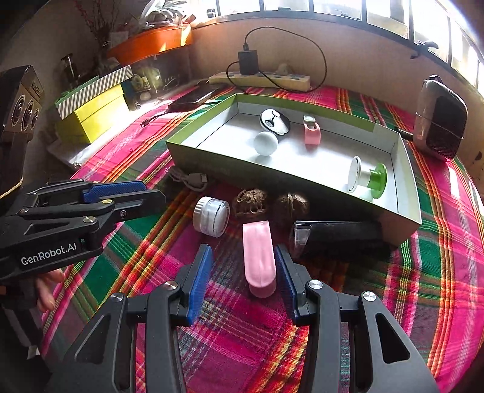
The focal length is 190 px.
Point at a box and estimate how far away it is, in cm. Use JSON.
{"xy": [215, 145], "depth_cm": 21.8}
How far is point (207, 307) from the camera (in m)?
0.108
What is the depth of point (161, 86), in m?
0.441
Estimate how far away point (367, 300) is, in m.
0.060
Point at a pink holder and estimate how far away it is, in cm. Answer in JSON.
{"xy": [259, 262], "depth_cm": 10.1}
